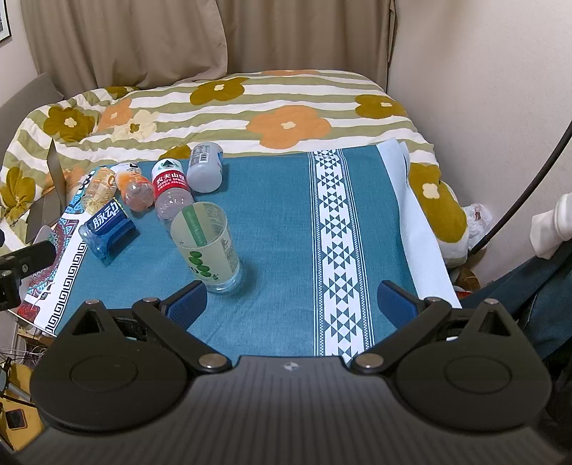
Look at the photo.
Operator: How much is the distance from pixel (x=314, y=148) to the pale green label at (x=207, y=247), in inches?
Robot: around 24.9 inches
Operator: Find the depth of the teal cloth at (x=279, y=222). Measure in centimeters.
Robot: around 39.9 centimeters
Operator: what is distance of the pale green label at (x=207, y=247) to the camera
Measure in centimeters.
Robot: around 25.2 centimeters
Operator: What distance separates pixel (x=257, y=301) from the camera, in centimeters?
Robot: around 32.2 centimeters
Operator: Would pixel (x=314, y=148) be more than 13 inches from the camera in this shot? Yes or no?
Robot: yes
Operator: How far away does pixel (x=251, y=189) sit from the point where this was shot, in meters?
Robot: around 0.443 meters
